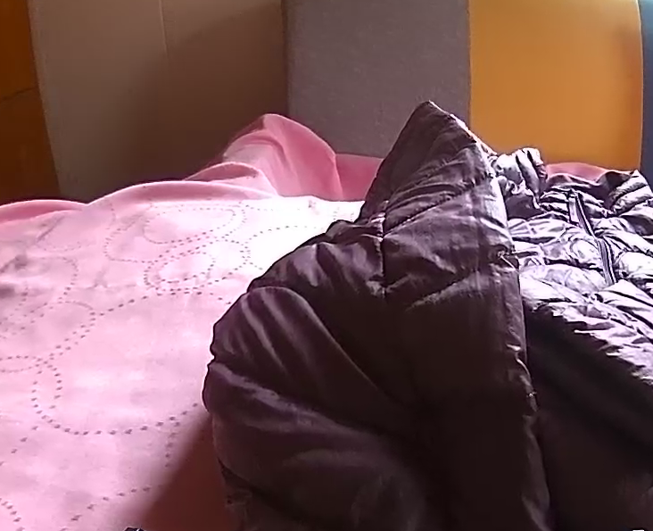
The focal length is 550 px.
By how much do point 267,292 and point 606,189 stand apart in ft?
1.505

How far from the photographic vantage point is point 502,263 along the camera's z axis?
209mm

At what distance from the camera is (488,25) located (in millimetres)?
1084

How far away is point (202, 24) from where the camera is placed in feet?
4.573

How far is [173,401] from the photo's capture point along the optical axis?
324 millimetres

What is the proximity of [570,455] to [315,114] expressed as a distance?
3.541 ft

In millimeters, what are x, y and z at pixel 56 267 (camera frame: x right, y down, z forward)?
(-284, -10, 534)

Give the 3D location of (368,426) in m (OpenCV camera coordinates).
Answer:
(0.016, 0.062, 0.207)

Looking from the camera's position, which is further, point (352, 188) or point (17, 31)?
point (17, 31)

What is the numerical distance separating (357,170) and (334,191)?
8.0 centimetres

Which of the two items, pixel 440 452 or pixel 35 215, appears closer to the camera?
pixel 440 452

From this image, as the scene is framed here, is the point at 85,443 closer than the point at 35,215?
Yes

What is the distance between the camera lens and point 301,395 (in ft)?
0.729

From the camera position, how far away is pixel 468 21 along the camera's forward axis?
1089 mm

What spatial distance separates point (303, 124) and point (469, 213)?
3.238ft

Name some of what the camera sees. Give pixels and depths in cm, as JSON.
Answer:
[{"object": "purple puffer jacket", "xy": [566, 369], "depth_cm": 18.1}]

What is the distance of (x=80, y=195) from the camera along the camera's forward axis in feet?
5.415

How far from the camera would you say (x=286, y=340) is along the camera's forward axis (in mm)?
235
